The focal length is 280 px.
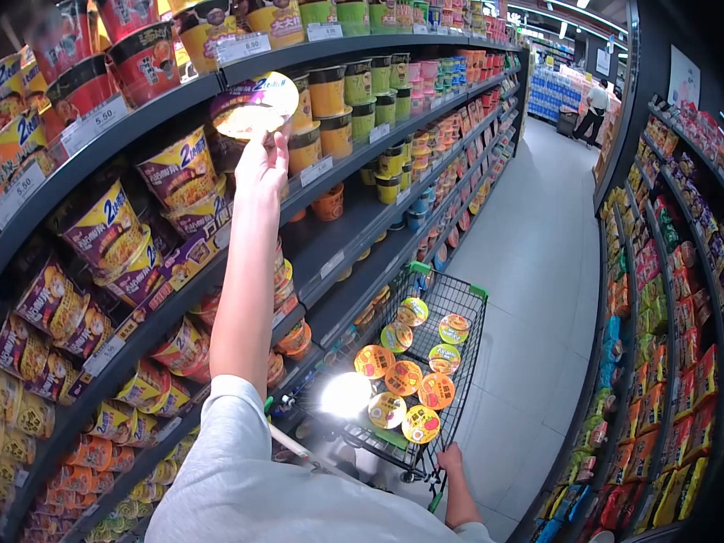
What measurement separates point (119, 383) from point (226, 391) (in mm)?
334

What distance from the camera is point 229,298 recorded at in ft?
0.982

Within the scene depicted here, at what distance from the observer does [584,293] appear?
2009 mm

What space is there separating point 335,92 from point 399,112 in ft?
1.042

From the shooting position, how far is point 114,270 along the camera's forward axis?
0.297 meters

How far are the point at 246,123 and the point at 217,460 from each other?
1.404ft

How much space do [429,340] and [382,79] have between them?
108.9 centimetres

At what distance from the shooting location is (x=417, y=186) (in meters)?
1.072

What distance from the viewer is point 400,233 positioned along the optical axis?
1373 millimetres

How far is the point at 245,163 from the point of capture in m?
0.294

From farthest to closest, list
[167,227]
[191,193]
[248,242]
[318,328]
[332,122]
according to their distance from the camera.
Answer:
1. [318,328]
2. [332,122]
3. [167,227]
4. [191,193]
5. [248,242]

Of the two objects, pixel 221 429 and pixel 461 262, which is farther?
pixel 461 262

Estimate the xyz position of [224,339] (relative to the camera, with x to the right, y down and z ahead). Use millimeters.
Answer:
(-165, 82, 297)

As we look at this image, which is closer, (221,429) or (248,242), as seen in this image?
(221,429)

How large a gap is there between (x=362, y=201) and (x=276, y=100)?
29.40 inches

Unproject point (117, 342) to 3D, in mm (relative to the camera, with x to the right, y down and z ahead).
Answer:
(-413, 120, 322)

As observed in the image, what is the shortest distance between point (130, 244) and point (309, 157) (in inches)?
15.78

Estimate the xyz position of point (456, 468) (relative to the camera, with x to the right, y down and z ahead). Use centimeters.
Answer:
(24.0, 46.5, 51.3)

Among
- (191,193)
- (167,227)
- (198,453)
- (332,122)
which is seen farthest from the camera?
(332,122)

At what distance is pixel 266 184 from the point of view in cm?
29.6

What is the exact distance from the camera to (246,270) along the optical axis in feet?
0.974

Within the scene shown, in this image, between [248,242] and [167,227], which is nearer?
[248,242]

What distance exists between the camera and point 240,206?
0.290 metres
